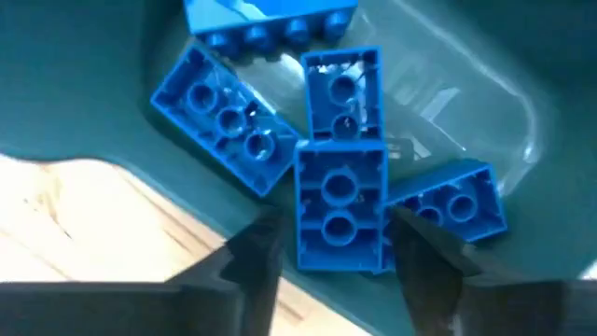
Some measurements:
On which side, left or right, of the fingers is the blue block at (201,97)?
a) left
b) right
a
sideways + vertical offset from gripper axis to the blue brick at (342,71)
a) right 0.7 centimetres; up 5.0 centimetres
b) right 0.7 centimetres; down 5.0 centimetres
a
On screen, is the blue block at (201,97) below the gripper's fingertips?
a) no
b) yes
a
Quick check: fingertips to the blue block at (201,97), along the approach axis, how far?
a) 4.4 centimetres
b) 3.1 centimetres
a
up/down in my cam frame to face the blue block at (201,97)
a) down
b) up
b
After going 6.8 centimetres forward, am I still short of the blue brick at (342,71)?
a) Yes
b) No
b
